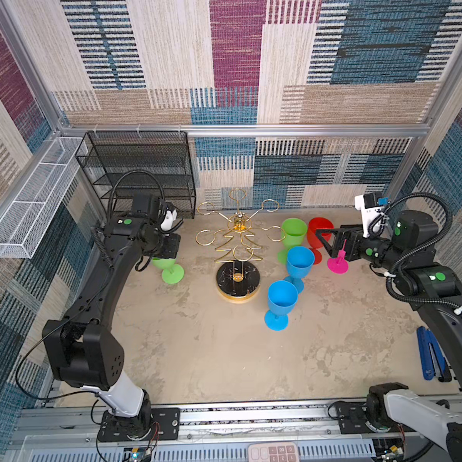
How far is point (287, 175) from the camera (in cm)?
114.2
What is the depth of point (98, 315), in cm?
45.4
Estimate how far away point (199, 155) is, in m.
1.066
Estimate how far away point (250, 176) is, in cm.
114.2
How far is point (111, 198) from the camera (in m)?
0.673
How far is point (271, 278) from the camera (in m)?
1.029
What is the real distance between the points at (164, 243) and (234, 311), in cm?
36.1
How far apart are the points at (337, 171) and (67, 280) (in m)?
1.059
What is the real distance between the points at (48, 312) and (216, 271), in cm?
53.4
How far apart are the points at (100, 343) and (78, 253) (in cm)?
75.4
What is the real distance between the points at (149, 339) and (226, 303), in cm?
26.3
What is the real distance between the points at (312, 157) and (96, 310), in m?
0.906
